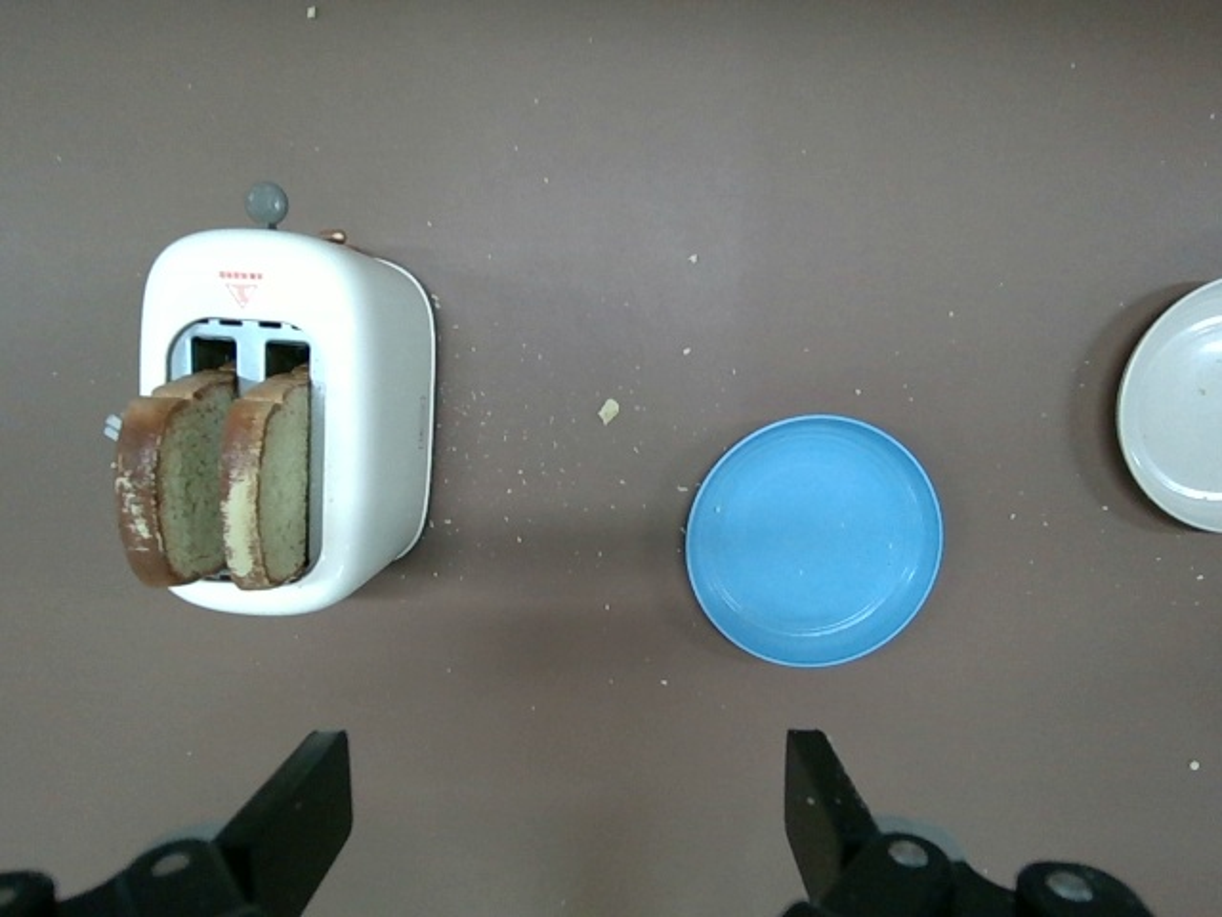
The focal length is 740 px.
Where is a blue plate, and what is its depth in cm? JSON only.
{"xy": [816, 516], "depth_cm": 58.0}
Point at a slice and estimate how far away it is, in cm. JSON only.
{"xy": [167, 488], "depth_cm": 35.4}
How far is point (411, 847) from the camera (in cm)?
62.4
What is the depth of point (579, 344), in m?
0.567
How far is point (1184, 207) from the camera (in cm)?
55.4
